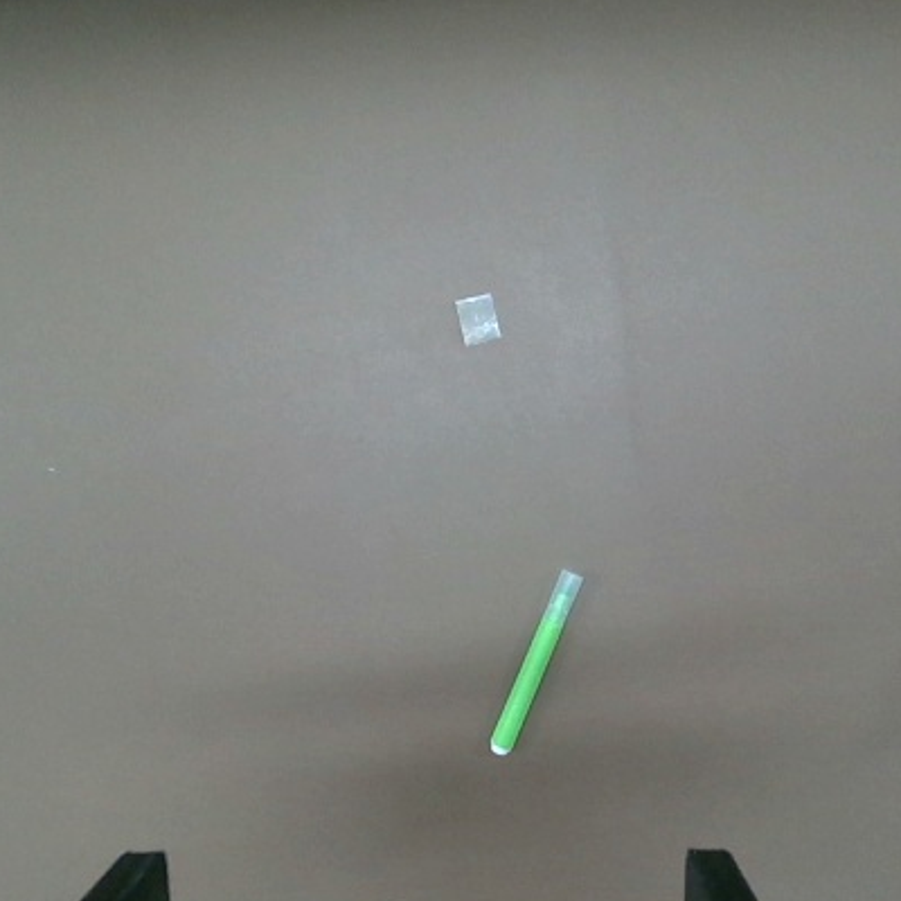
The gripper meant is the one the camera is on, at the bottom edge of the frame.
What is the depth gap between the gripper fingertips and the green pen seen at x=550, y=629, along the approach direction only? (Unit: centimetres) 41.0 cm
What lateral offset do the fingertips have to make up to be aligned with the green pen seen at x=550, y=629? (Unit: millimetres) 53 mm to the right
